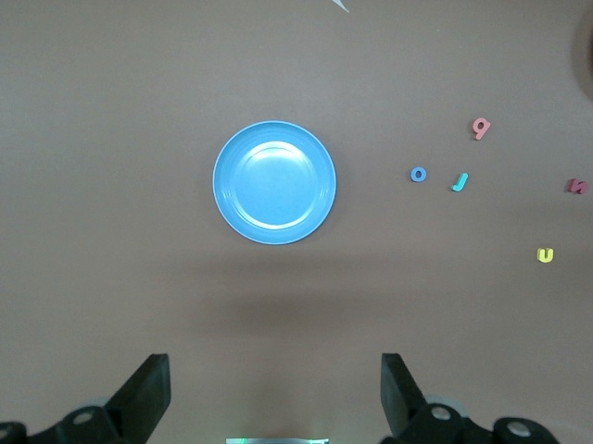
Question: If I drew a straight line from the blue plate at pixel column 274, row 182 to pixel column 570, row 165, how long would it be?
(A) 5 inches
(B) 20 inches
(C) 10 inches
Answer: B

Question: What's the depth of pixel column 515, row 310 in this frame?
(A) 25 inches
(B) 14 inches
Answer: A

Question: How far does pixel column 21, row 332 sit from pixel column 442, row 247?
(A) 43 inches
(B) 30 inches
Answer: B

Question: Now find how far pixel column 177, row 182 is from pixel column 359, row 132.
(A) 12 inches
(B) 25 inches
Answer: A

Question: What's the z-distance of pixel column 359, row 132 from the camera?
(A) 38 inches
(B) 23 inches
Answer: B

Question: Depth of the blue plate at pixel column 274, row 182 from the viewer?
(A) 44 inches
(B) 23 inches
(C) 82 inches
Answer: B

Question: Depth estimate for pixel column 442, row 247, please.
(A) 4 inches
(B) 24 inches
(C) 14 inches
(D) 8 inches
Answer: B

